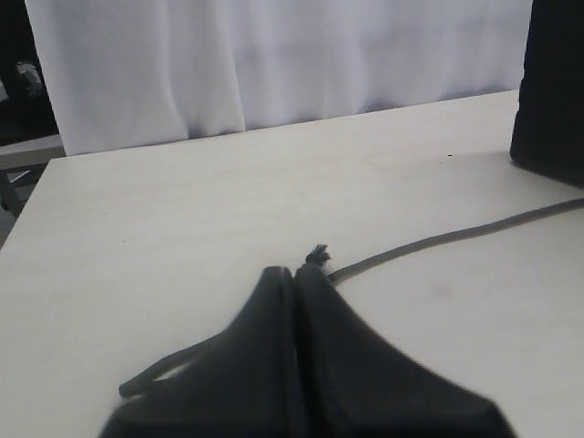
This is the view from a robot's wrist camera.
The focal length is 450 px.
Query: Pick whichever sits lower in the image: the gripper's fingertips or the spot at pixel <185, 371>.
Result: The spot at pixel <185, 371> is lower in the image.
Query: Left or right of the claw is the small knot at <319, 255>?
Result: To grasp the small knot at <319, 255>, the jaws have to slide right.
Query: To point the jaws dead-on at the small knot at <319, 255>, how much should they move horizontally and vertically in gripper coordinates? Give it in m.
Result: To center the small knot at <319, 255> on the tool axis, the gripper moves 0.025m right and 0.120m down.
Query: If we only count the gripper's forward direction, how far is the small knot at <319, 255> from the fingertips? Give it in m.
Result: The forward distance from the fingertips along the gripper's axis to the small knot at <319, 255> is 0.262m.
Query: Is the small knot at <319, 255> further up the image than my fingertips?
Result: Yes.
